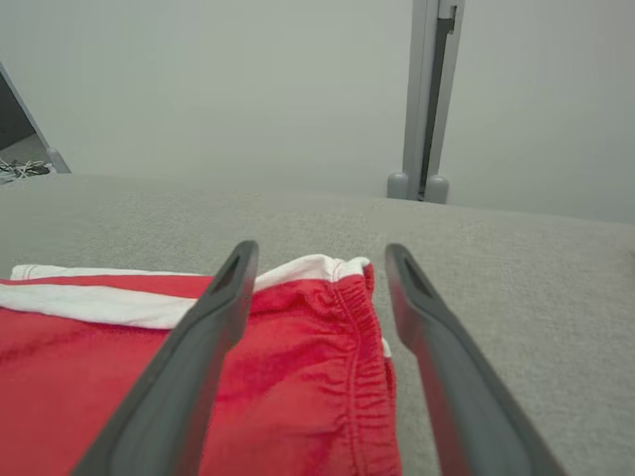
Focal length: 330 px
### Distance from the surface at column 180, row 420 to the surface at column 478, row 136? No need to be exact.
roughly 57 centimetres

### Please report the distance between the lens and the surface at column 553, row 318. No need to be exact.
roughly 20 centimetres

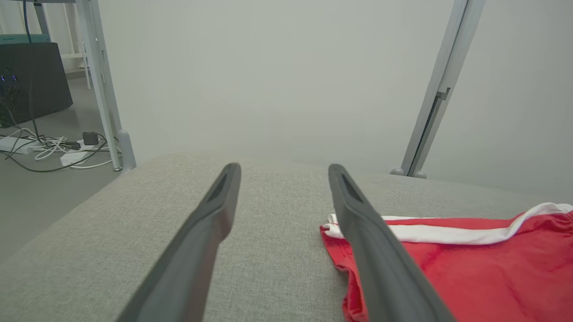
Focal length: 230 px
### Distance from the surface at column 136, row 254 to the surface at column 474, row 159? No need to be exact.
roughly 86 centimetres

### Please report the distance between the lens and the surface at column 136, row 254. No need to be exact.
roughly 24 centimetres

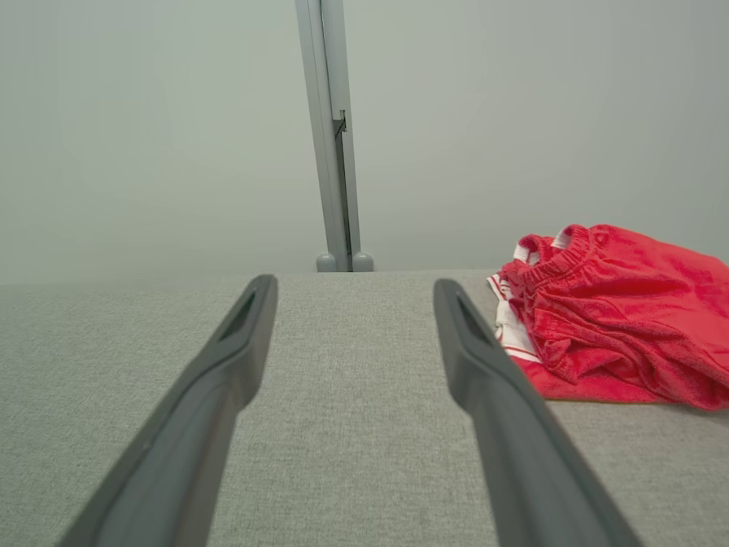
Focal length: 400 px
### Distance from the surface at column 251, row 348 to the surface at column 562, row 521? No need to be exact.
roughly 6 centimetres

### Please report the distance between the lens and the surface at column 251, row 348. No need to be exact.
roughly 8 centimetres

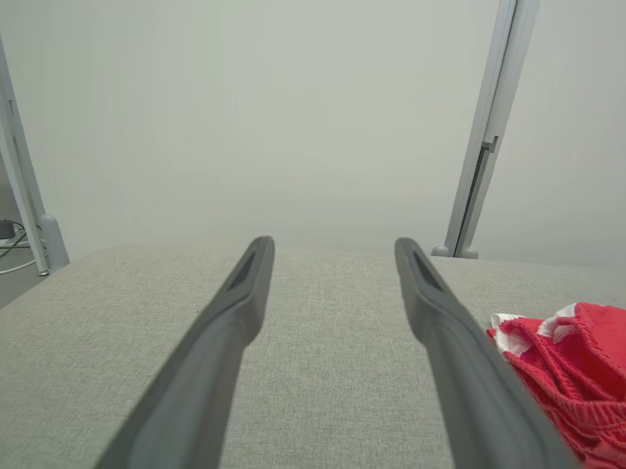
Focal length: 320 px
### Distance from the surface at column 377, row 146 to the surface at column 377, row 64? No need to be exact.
roughly 16 centimetres

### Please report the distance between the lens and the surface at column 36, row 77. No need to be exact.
roughly 69 centimetres

